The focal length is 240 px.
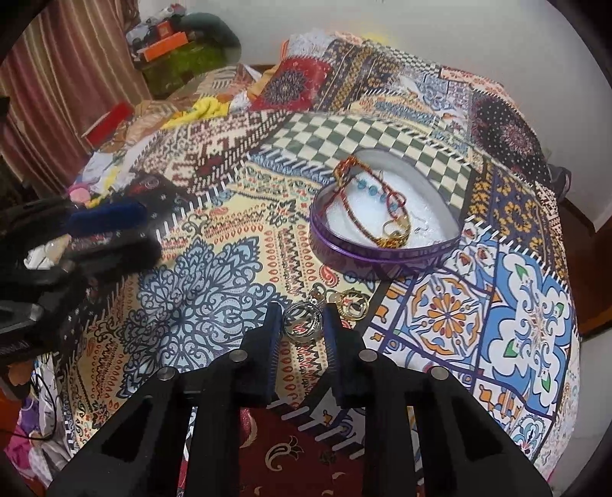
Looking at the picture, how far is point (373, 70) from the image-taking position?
40.5cm

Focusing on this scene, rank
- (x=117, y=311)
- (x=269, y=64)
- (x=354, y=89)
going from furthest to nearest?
1. (x=269, y=64)
2. (x=354, y=89)
3. (x=117, y=311)

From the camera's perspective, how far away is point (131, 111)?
73.0 centimetres

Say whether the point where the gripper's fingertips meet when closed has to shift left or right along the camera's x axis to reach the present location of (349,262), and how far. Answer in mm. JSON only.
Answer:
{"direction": "right", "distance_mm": 29}

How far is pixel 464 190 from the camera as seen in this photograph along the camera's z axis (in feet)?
0.604

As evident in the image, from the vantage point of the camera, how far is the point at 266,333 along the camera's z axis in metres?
0.093

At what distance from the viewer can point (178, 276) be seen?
0.160 meters

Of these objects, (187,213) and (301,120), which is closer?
(187,213)

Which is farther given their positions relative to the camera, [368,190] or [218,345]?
[368,190]

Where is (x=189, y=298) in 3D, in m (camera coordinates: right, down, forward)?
(-0.070, 0.030, 0.140)

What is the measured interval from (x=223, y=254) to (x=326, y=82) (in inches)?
19.22

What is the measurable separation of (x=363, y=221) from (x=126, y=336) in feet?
0.624

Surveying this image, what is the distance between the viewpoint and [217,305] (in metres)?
0.136

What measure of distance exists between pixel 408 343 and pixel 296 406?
2.91 inches

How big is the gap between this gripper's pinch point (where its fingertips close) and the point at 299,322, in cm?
0.6

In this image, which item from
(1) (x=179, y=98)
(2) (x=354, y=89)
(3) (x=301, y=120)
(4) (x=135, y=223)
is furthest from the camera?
(1) (x=179, y=98)

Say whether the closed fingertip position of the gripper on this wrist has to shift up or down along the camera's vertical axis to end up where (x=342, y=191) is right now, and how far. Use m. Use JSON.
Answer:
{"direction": "up", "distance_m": 0.076}

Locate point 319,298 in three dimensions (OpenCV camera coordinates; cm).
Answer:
(1.3, 2.8, 14.3)

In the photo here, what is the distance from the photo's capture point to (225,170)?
0.738ft

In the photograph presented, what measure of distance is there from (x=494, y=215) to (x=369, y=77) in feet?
1.386

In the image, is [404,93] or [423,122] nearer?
[423,122]

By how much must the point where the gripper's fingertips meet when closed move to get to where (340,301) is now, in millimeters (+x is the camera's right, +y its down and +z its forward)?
(24, -7, 12)

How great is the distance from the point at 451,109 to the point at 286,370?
23.25 inches

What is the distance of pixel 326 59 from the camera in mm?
422

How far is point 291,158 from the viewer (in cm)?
21.6

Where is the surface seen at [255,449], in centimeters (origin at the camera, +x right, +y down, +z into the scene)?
(-2.2, 9.8, 8.6)

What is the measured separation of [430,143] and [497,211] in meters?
0.101
